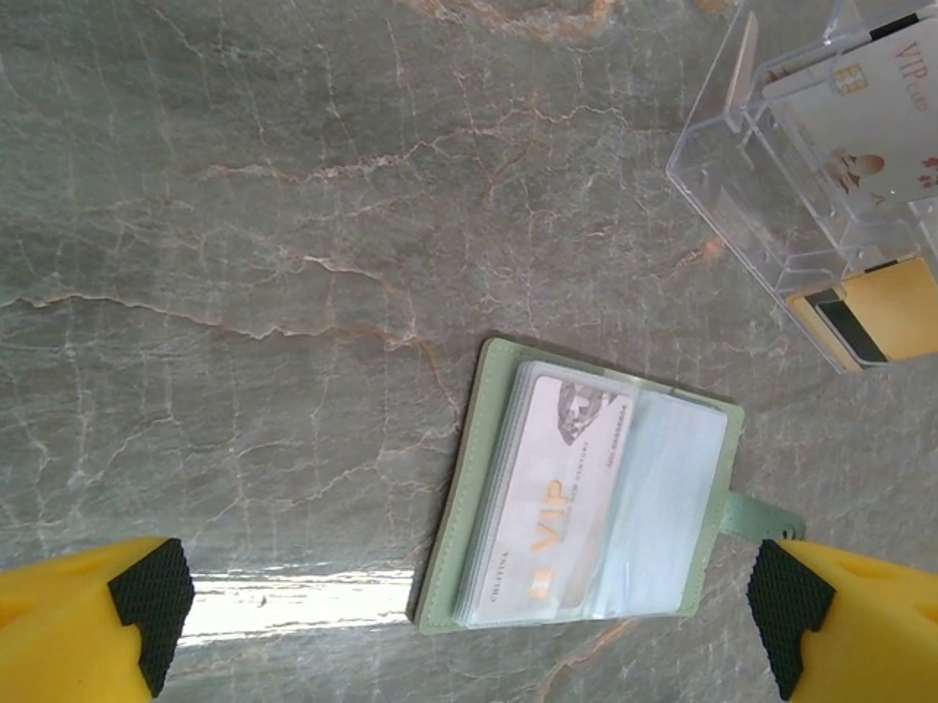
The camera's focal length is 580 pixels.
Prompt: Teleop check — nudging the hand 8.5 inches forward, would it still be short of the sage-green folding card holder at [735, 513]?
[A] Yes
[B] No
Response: [B] No

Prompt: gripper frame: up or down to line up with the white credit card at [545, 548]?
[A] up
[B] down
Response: [B] down

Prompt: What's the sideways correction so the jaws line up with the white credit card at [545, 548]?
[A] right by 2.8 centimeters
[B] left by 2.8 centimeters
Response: [A] right by 2.8 centimeters

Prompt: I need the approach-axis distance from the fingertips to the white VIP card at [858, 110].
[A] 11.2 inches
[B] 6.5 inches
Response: [B] 6.5 inches

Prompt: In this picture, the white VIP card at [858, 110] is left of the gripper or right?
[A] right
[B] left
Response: [A] right

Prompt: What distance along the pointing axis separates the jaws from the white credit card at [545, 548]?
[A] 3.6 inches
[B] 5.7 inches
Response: [A] 3.6 inches

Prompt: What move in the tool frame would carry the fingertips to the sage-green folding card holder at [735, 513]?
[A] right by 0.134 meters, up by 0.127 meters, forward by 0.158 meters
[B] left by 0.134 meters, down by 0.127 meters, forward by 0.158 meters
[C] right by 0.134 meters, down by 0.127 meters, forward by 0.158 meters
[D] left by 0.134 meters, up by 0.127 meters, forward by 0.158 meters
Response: [C] right by 0.134 meters, down by 0.127 meters, forward by 0.158 meters

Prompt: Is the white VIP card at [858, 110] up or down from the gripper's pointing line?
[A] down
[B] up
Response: [B] up

